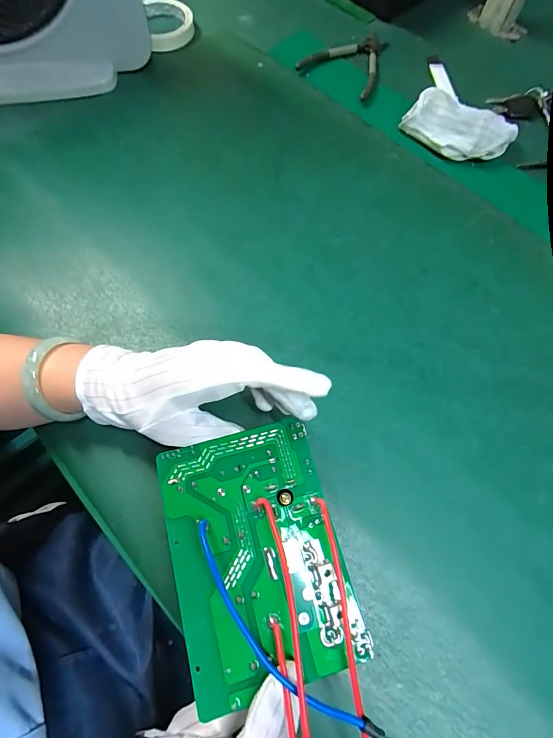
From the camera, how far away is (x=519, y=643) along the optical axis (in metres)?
0.285

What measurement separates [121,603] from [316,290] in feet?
1.199

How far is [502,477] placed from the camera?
32.7 cm

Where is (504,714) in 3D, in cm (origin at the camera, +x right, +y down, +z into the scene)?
(16.4, 24.8, 26.9)

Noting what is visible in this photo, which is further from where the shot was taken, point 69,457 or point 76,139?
point 76,139

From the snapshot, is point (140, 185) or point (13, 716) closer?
point (13, 716)

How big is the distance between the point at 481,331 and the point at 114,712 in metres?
0.484

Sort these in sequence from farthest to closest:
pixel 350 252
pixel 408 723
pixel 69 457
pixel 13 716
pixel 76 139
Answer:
pixel 76 139, pixel 350 252, pixel 69 457, pixel 408 723, pixel 13 716

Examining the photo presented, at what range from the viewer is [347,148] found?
465 mm

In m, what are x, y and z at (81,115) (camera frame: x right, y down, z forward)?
(-0.246, -0.320, 0.472)

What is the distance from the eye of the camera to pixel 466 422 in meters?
0.344

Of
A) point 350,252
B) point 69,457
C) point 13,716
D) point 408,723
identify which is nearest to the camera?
point 13,716

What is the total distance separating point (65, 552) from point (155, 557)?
14.9 centimetres

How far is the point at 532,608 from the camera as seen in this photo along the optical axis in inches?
11.58

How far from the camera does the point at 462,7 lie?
57.7 centimetres

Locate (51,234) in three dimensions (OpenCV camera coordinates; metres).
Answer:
(-0.256, -0.153, 0.424)

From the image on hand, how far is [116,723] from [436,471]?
13.57 inches

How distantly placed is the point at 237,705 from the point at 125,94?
25.26 inches

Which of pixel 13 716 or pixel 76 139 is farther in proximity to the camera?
pixel 76 139

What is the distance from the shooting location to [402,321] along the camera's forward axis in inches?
15.04

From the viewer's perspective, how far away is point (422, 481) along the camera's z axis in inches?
12.76

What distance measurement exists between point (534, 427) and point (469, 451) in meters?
0.069

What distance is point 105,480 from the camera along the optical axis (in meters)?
0.316
